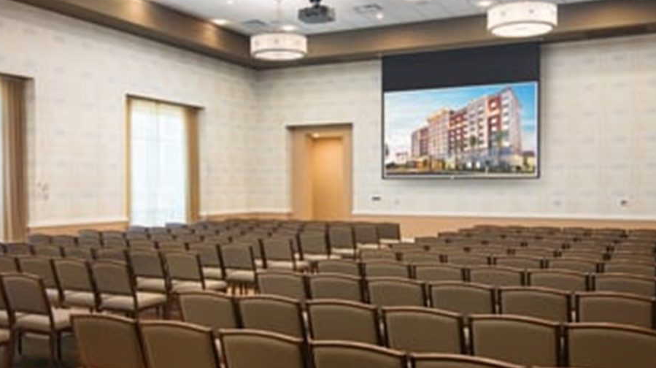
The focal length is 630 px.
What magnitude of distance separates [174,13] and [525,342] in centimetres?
1122

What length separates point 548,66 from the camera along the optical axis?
13504 millimetres

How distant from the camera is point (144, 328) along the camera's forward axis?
3.37 m

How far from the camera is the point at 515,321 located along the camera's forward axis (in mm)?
3387

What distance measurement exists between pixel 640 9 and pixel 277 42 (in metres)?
6.84

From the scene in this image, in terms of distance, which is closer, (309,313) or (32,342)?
(309,313)

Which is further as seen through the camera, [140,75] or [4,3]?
[140,75]

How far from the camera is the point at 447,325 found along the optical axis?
3.56 meters

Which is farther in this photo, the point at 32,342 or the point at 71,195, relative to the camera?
the point at 71,195

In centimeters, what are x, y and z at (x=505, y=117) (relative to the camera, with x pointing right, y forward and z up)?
(379, 1340, 143)

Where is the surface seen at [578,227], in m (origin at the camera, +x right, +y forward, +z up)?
(4.95, 12.37, -0.86)

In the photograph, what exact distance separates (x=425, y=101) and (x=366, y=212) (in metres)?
3.06

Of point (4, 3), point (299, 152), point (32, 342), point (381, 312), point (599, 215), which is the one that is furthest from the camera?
point (299, 152)

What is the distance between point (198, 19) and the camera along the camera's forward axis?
44.2 feet

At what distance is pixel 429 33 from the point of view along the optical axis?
13.5 m

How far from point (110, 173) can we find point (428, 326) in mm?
9993

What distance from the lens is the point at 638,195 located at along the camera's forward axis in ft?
41.5

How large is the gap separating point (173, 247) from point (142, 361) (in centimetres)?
454

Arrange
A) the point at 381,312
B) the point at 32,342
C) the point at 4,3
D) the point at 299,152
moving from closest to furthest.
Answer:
the point at 381,312 < the point at 32,342 < the point at 4,3 < the point at 299,152

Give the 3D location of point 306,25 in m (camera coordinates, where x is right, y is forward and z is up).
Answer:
(-0.47, 14.02, 3.51)

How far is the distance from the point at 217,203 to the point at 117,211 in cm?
307

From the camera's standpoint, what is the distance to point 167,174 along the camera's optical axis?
558 inches

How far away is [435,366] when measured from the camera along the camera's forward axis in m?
2.65
